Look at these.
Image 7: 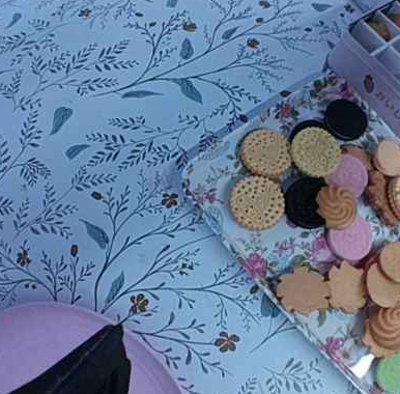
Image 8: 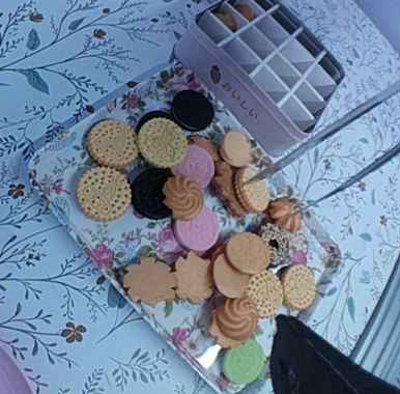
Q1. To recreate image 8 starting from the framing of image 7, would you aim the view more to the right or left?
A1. right

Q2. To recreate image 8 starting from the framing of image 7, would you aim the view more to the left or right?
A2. right

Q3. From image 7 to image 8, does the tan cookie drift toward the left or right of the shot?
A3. left

